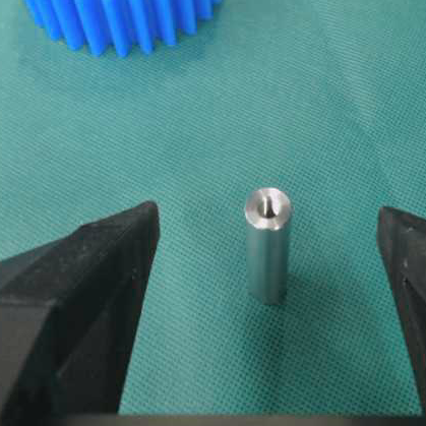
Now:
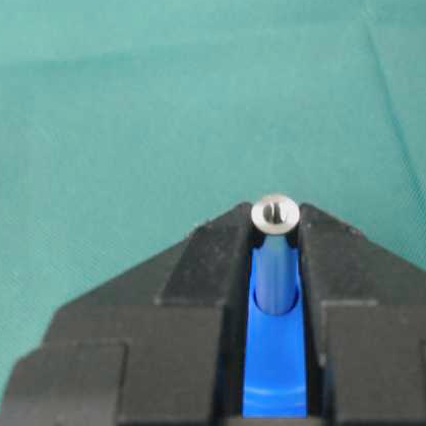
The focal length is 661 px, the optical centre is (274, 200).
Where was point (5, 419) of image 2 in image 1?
moved
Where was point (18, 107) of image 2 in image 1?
out of view
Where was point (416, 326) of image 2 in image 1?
on the gripper
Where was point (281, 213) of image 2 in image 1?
moved
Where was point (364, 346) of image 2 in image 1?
on the gripper
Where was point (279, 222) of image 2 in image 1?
moved
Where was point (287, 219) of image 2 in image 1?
moved
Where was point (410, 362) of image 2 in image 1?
on the gripper
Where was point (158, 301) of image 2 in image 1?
on the gripper
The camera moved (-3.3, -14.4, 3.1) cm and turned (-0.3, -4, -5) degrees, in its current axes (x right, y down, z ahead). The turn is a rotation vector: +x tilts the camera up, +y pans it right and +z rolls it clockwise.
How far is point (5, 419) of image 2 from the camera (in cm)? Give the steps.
In image 1: it moved, so can't triangulate
Depth by eye ~ 7.4 cm
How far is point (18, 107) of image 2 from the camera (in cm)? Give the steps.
In image 1: out of view, so can't triangulate
Depth by eye ~ 29.0 cm
